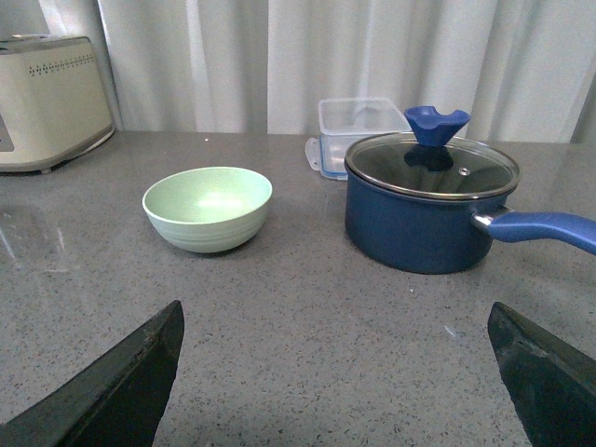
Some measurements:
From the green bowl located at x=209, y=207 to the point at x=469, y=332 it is 310 millimetres.
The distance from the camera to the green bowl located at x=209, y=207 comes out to 449 millimetres.
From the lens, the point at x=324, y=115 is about 712 millimetres away.
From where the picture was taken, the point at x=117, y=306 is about 324 millimetres away.
